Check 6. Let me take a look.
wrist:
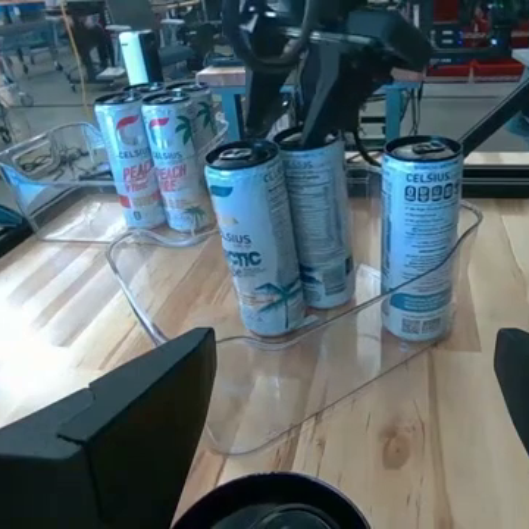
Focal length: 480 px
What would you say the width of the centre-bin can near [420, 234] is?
Approx. 5.5 cm.
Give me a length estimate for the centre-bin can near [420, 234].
Approx. 16.4 cm.
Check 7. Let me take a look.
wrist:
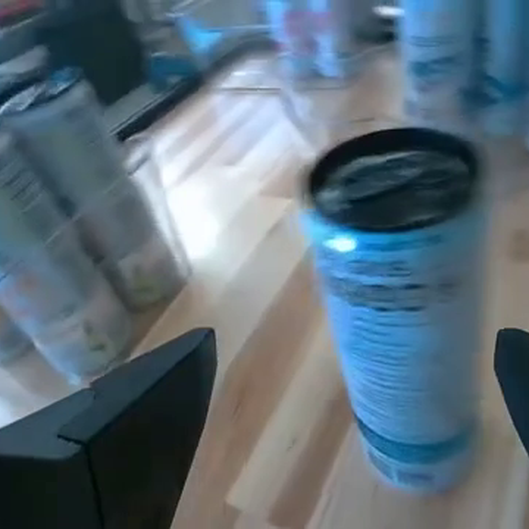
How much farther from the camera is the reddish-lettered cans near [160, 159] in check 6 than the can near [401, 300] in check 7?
40.8 cm.
